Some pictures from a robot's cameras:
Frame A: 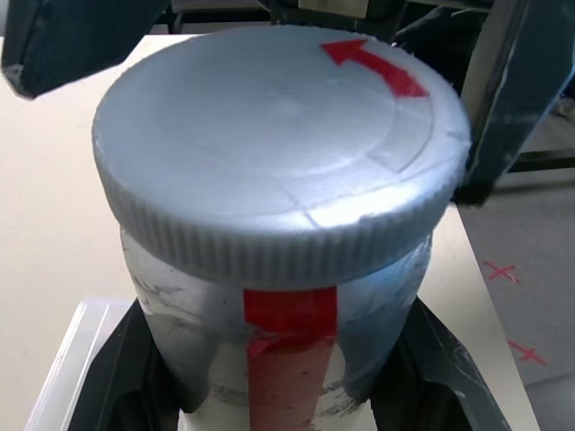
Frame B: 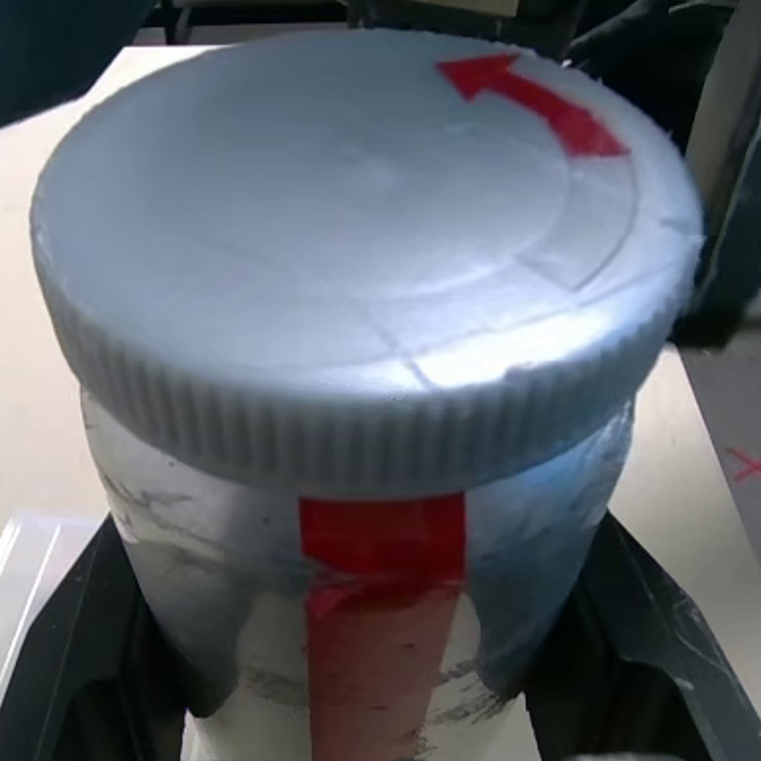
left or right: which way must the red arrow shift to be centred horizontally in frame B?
left
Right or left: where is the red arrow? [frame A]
right
